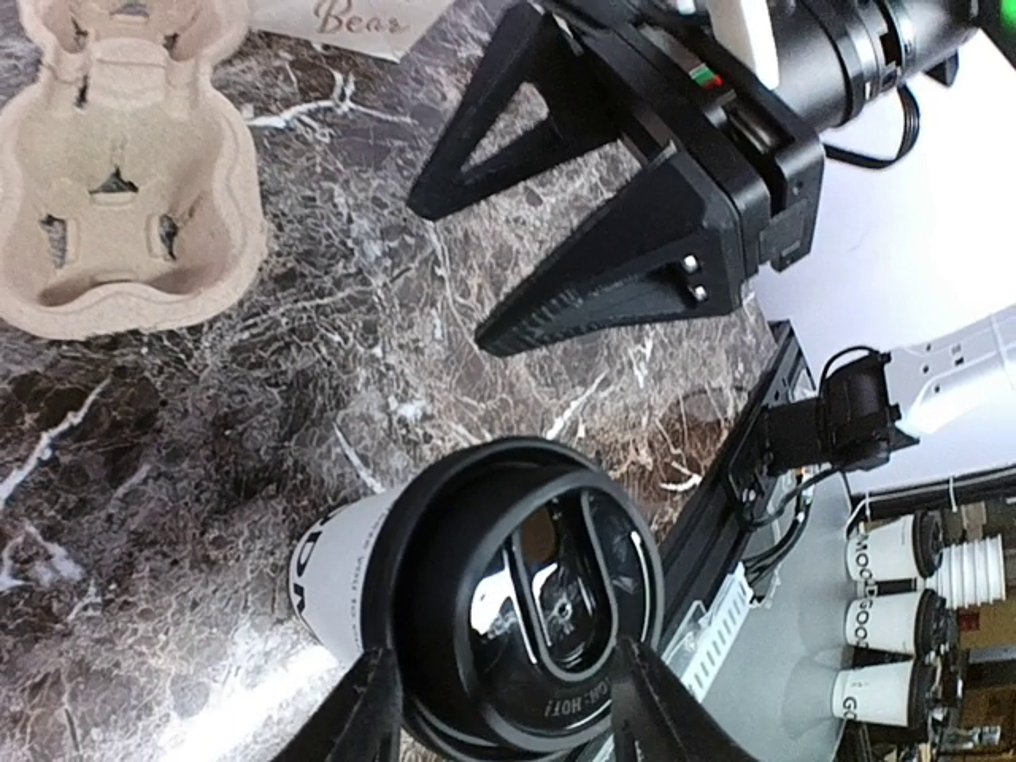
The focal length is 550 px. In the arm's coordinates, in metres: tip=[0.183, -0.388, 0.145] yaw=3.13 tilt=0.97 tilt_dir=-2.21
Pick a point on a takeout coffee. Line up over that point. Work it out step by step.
Takeout coffee: pixel (523, 619)
Spot straight below the gripper: (474, 664)
Error right in the image ≈ 0.015 m
Error up in the image ≈ 0.007 m
Image right, in the arm's axes = (cos(yaw), sin(yaw)) = (cos(3.13), sin(3.13)) = (-1.000, 0.012)
Image up, in the arm's axes = (-sin(yaw), cos(yaw)) = (-0.012, -1.000)
Move = error right × image right + error up × image up = 0.015 × (-1.000, 0.012) + 0.007 × (-0.012, -1.000) = (-0.015, -0.007) m
Goal = tip + move = (0.183, -0.388) + (-0.015, -0.007) = (0.168, -0.395) m
Distance to move = √((-0.015)² + (-0.007)²) = 0.017 m
Lined up already (within 0.02 m)? 0.017 < 0.02, so yes
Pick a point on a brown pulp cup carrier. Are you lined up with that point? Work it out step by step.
Brown pulp cup carrier: pixel (127, 175)
Spot straight below the gripper: (474, 664)
Error right in the image ≈ -0.093 m
Error up in the image ≈ 0.160 m
Image right, in the arm's axes = (cos(yaw), sin(yaw)) = (cos(3.13), sin(3.13)) = (-1.000, 0.012)
Image up, in the arm's axes = (-sin(yaw), cos(yaw)) = (-0.012, -1.000)
Move = error right × image right + error up × image up = -0.093 × (-1.000, 0.012) + 0.160 × (-0.012, -1.000) = (0.091, -0.161) m
Goal = tip + move = (0.183, -0.388) + (0.091, -0.161) = (0.274, -0.549) m
Distance to move = √(0.091² + (-0.161)²) = 0.185 m
Lined up (within 0.02 m)? 0.185 ≥ 0.02, so no
